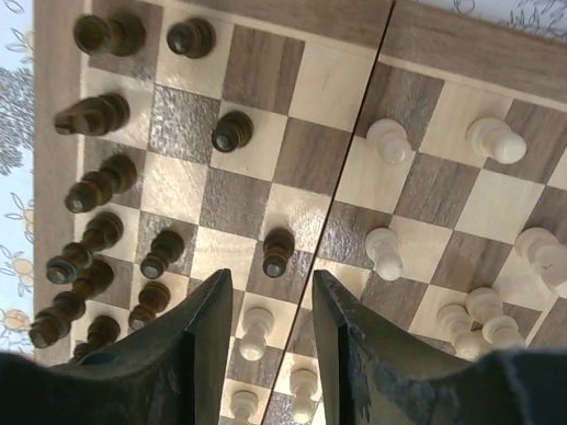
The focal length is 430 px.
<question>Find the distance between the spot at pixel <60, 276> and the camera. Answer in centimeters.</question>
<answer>approximately 17.1 cm</answer>
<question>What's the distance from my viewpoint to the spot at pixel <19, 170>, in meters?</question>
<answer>approximately 0.232 m</answer>
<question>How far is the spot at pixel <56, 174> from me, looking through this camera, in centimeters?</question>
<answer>approximately 20.5 cm</answer>
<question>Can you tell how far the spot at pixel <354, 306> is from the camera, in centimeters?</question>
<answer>approximately 10.7 cm</answer>
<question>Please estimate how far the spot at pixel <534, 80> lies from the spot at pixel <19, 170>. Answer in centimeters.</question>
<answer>approximately 25.5 cm</answer>
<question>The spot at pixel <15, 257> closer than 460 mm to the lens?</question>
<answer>yes</answer>
